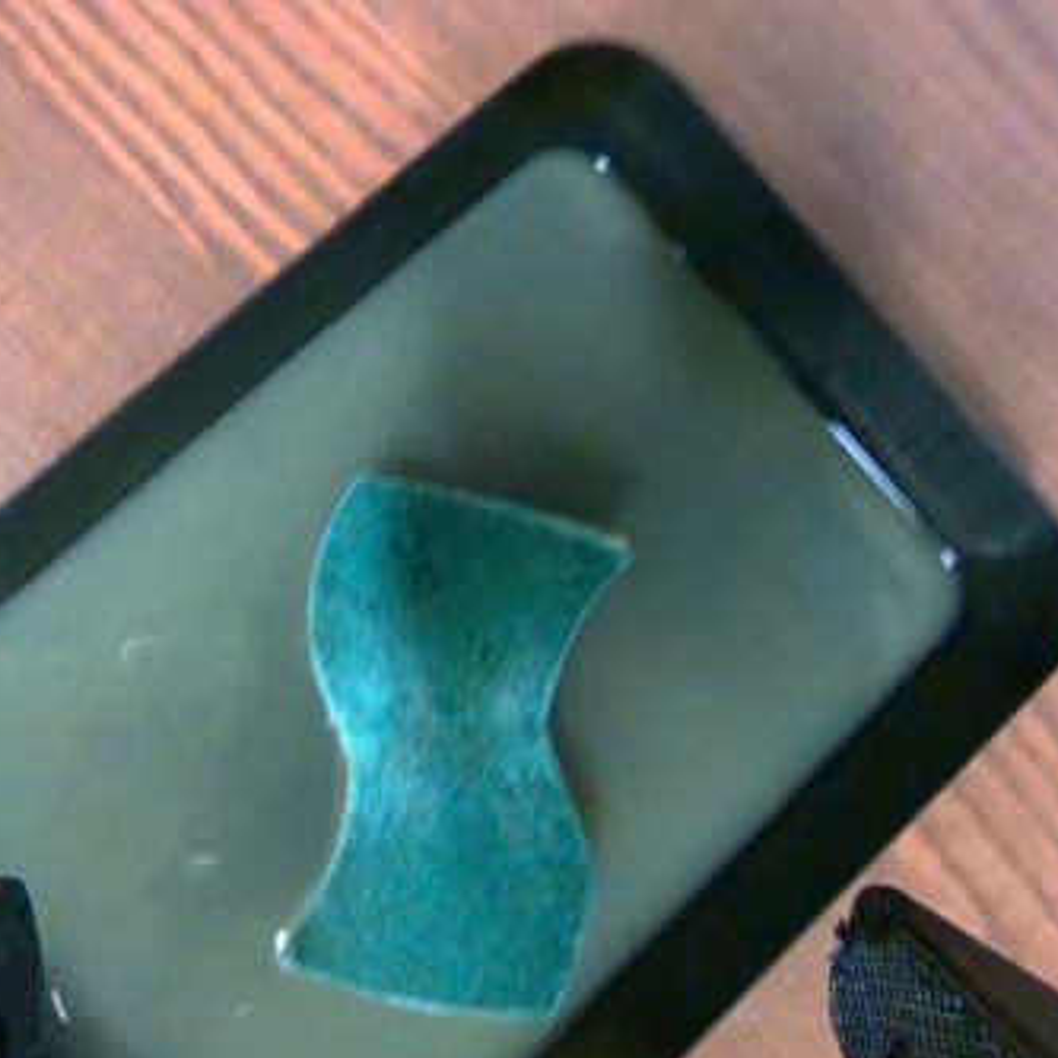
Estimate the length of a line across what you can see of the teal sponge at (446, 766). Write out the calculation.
Real size ≈ 11.4 cm
Endpoints: (417, 1007), (479, 497)
Apparent size = √((479 - 417)² + (1007 - 497)²) = 514 px
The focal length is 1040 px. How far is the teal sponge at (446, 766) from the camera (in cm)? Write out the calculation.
Depth = focal length × real size / apparent size = 1040 × 11.4 / 514 = 23.1 cm
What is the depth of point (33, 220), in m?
0.257
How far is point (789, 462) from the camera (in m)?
0.275
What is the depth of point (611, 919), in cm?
26.2
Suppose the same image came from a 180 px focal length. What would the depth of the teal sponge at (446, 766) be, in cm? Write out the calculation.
Depth = focal length × real size / apparent size = 180 × 11.4 / 514 = 4.0 cm
